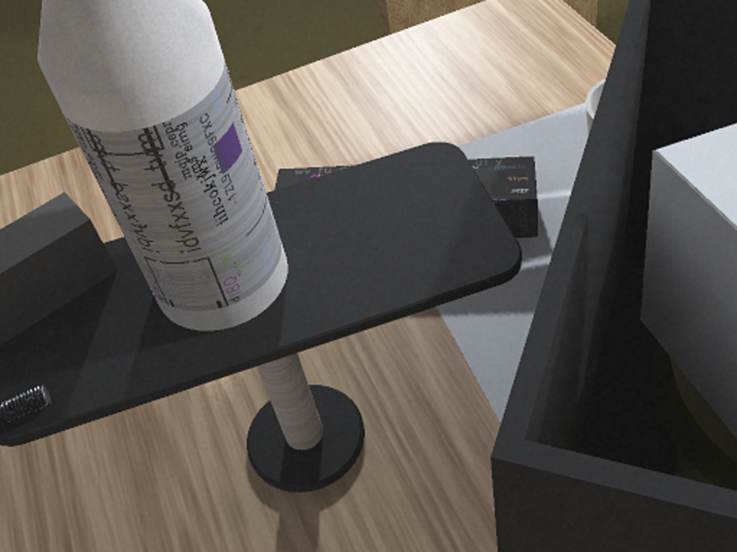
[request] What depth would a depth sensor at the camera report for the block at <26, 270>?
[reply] It's roughly 41.6 centimeters from the lens.
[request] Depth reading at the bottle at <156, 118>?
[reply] Somewhere near 32.5 centimeters.
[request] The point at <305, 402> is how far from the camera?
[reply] 51.5 centimeters from the camera.
